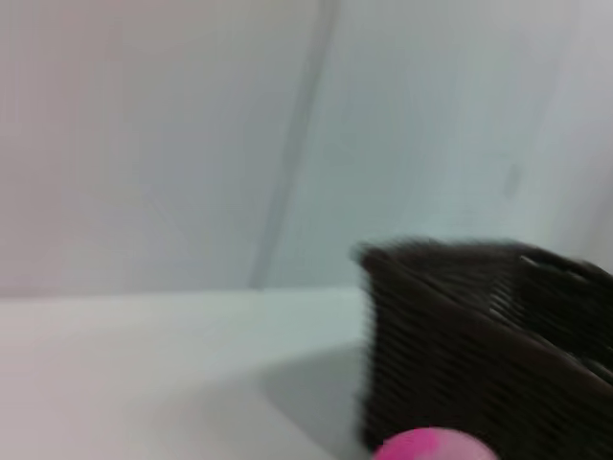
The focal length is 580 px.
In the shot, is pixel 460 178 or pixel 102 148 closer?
pixel 102 148

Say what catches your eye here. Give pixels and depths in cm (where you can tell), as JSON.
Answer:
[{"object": "peach", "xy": [437, 447]}, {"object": "basket", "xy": [479, 355], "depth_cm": 35.4}]

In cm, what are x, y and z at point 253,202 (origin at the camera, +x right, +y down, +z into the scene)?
(-4.5, -2.9, 56.5)

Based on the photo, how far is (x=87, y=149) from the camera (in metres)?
0.452

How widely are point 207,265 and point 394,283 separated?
234 mm

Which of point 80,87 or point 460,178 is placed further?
point 460,178

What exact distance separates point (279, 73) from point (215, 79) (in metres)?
0.062

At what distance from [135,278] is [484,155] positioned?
45.7cm

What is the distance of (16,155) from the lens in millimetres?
424

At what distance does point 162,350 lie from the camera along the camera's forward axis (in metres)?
0.469

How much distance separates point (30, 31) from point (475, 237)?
1.986 feet

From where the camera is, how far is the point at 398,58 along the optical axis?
23.34 inches

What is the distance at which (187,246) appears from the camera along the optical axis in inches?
21.35

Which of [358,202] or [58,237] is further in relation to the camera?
[358,202]

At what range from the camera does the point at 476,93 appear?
0.681 meters

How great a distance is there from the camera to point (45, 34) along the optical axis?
15.87 inches

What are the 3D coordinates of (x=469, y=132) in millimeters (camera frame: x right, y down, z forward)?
(204, -120, 704)

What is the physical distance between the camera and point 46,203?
1.481ft
